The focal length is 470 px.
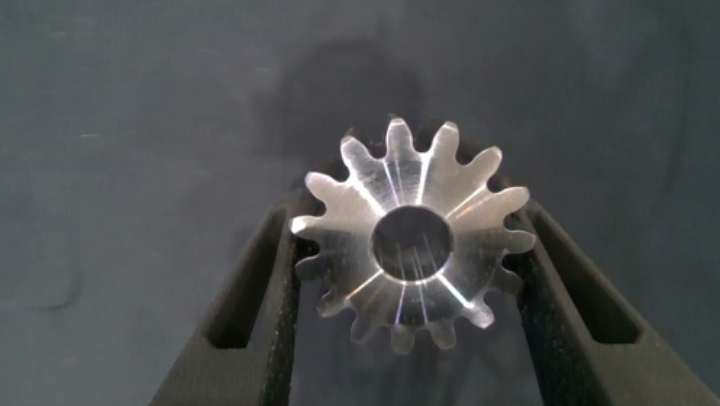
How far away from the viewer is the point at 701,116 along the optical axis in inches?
7.04

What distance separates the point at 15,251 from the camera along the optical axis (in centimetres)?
18.0

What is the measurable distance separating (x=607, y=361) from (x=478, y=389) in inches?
5.54

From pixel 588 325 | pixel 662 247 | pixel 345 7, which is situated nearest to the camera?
pixel 588 325

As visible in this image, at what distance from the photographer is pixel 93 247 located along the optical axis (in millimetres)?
181

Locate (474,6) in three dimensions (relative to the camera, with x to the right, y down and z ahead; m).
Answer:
(0.040, -0.069, 0.168)

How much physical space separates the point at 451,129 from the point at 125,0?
13.4 centimetres

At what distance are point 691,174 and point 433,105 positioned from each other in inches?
4.16

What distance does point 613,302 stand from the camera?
3.28 inches

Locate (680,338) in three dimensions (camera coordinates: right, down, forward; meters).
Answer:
(0.138, 0.058, 0.199)

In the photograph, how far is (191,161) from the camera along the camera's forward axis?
175mm

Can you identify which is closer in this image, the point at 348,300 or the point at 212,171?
the point at 348,300

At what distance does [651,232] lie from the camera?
18.8cm

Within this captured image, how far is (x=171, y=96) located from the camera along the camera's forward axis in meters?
0.170

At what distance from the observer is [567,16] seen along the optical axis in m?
0.170

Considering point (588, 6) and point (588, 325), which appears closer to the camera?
point (588, 325)

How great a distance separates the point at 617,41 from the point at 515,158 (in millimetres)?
54

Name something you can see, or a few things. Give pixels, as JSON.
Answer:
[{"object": "short-toothed silver gear", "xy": [412, 239]}]
